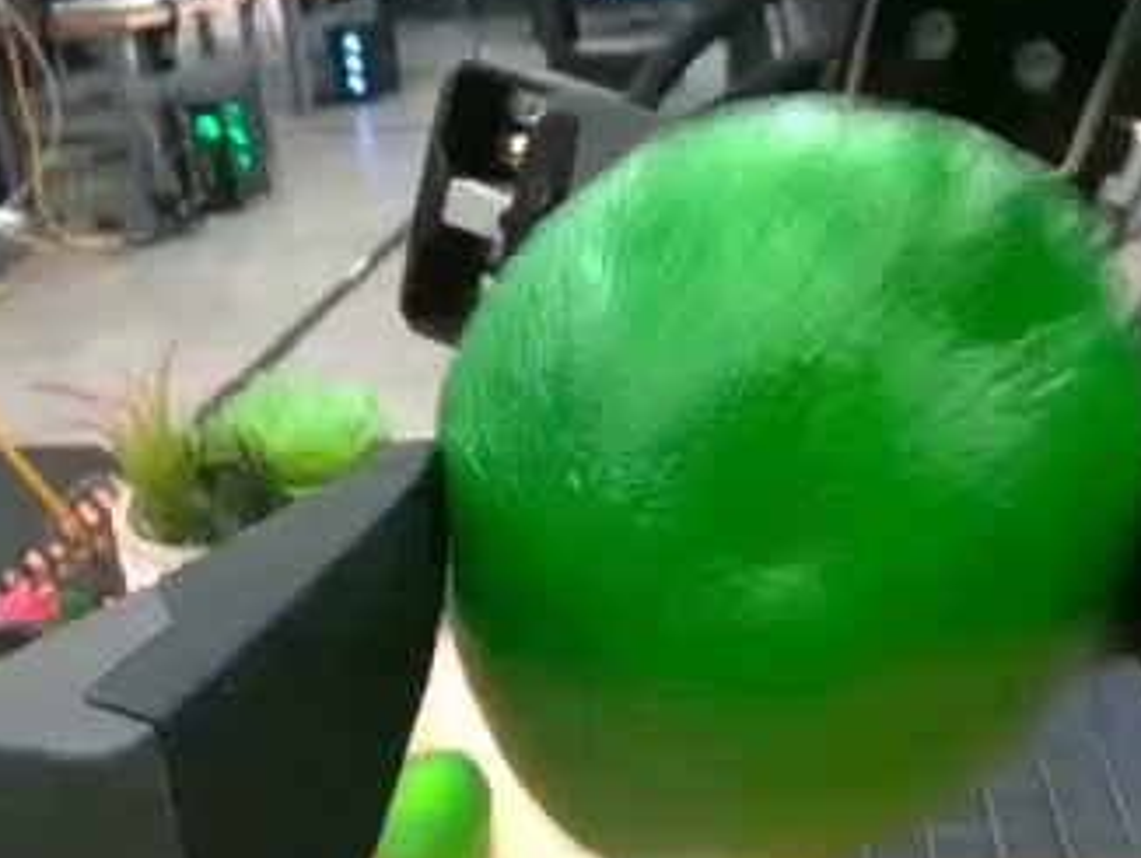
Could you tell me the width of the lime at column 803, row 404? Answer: 6.0 centimetres
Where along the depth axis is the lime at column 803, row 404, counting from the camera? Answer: 8.3 centimetres
